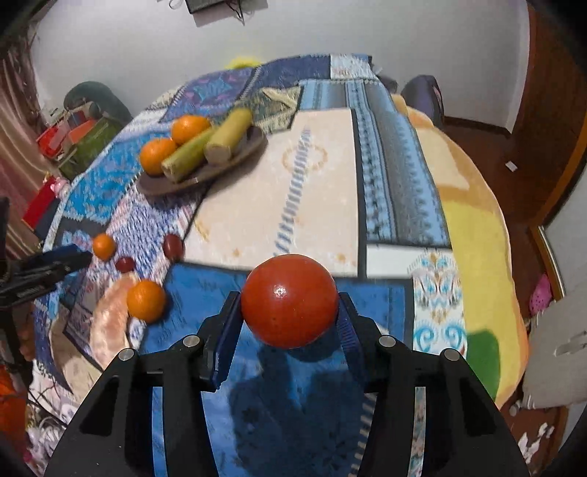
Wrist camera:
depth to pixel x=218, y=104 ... 45 cm
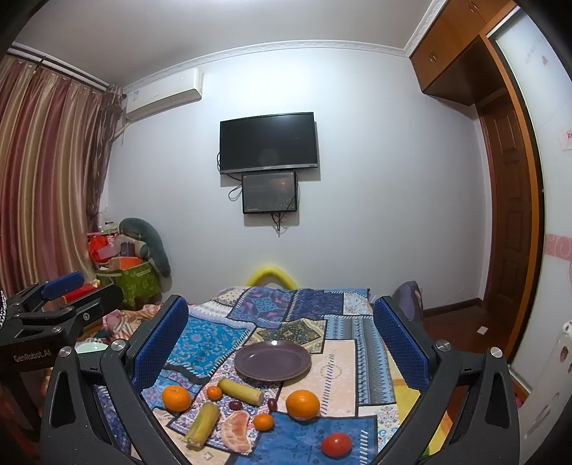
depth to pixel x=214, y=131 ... 161 cm
